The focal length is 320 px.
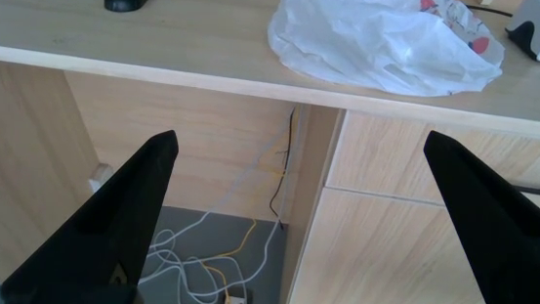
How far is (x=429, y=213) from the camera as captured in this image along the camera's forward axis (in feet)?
1.448

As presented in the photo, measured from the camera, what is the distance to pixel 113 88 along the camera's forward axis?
3.161 ft

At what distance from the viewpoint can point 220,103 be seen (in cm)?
94.7

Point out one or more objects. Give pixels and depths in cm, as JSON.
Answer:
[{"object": "bag", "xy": [378, 30], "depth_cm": 26.8}]

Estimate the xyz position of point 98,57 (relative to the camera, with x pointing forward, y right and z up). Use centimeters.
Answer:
(35.0, -18.3, 10.1)

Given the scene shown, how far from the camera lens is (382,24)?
0.870 feet

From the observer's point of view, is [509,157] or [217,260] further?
[217,260]

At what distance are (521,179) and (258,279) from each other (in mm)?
939

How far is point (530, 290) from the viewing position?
74 mm

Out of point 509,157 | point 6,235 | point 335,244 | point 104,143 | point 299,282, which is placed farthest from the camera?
point 104,143

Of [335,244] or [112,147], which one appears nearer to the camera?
[335,244]

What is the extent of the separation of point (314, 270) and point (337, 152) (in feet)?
0.987

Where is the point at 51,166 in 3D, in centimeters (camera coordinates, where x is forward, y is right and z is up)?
(96.6, -64.0, -4.3)

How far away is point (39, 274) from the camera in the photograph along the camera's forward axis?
2.68 inches

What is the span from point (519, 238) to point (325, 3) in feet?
0.888

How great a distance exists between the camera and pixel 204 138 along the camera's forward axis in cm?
105.1

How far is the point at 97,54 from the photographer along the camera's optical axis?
35.4cm

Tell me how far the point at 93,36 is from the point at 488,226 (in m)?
0.432
